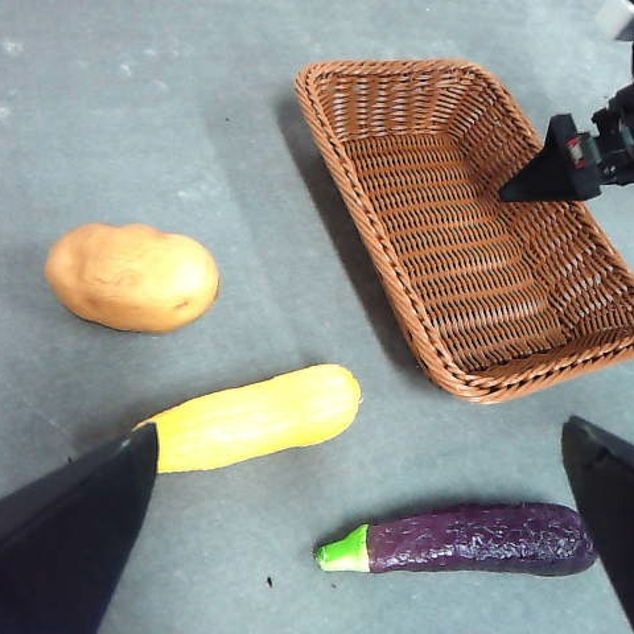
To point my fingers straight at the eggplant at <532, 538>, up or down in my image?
Down.
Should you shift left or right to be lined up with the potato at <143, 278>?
Left.
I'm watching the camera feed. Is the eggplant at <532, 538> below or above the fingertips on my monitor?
Below.
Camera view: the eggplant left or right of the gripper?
Right.
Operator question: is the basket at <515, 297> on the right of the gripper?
Yes.
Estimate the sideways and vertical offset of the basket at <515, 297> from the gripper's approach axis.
121 mm to the right; 80 mm down.
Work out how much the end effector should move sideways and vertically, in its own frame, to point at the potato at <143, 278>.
121 mm to the left; 24 mm down.
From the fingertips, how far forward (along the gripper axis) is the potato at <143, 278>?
204 mm.
